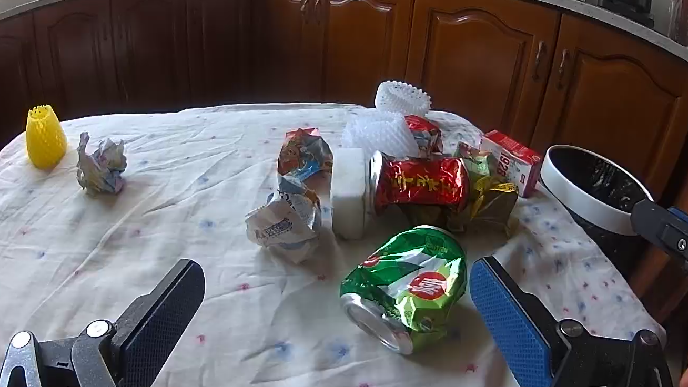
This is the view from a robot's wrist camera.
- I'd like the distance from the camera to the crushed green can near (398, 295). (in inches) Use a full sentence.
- The z-distance from the camera to the crushed green can near (398, 295) is 7.5 inches.
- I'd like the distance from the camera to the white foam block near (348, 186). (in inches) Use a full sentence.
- The z-distance from the camera to the white foam block near (348, 186) is 10.2 inches.
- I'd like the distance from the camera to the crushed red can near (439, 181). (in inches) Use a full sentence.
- The z-distance from the camera to the crushed red can near (439, 181) is 10.8 inches.
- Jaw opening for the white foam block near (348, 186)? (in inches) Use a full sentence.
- The white foam block near (348, 186) is approximately 1.1 inches in width.
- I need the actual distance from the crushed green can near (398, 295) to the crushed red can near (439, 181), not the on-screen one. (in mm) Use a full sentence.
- The 3D distance between the crushed green can near (398, 295) and the crushed red can near (439, 181) comes to 121 millimeters.
